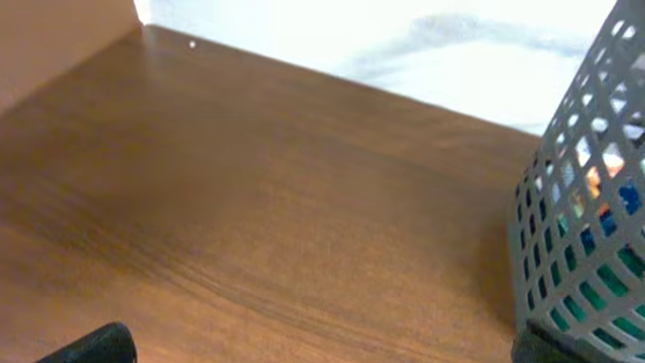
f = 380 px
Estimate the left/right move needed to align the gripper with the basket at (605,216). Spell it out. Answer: One hundred eighty-two millimetres to the right
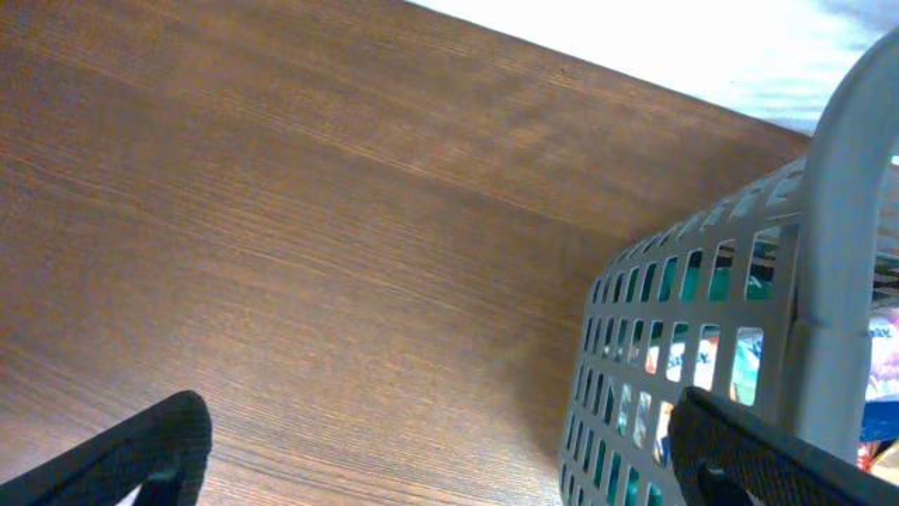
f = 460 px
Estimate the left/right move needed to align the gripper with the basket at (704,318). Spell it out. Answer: One hundred millimetres to the right
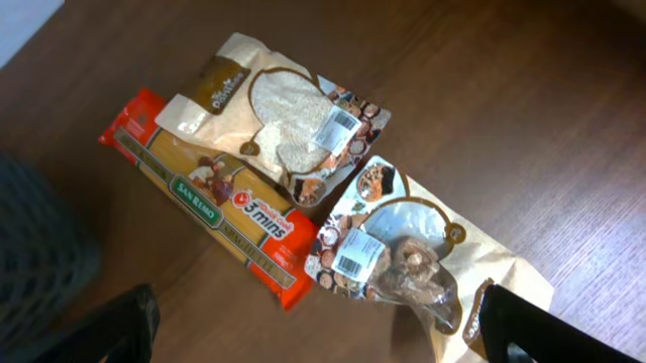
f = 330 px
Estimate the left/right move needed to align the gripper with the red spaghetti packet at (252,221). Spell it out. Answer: Seventy-four millimetres to the left
